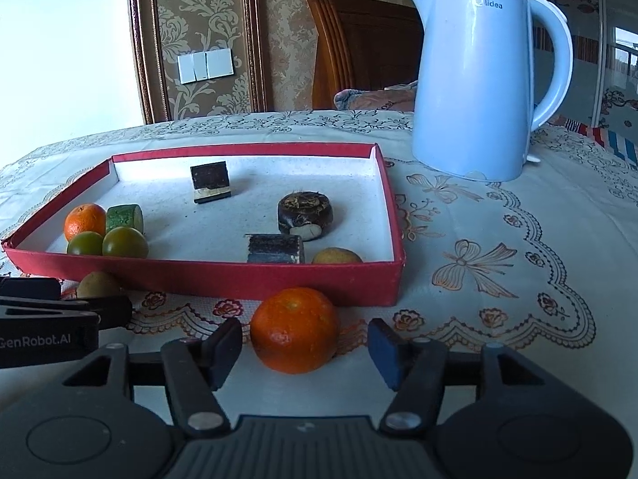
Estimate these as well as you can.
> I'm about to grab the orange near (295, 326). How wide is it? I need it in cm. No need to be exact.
roughly 4 cm
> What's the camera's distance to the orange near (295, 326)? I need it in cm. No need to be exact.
About 13 cm.
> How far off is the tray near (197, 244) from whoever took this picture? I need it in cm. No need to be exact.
Depth: 25 cm.
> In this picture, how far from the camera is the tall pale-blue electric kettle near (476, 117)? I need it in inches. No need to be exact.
I'd say 12 in.
